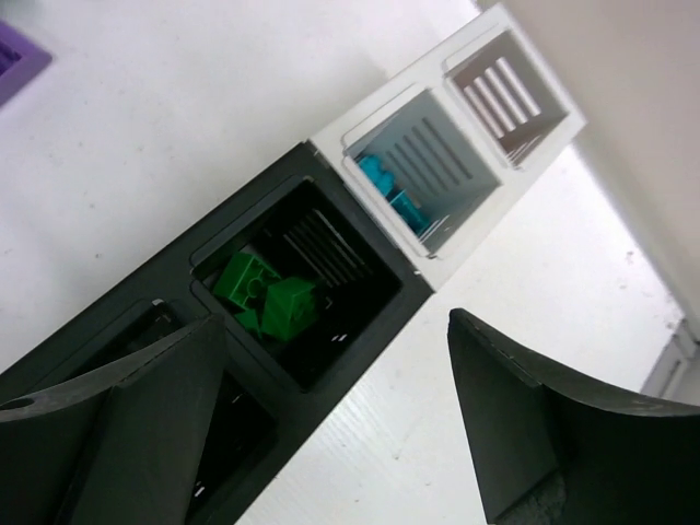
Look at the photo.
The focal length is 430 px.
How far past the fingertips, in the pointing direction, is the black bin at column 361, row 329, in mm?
approx. 33 millimeters
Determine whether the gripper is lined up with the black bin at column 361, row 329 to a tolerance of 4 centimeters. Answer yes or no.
no
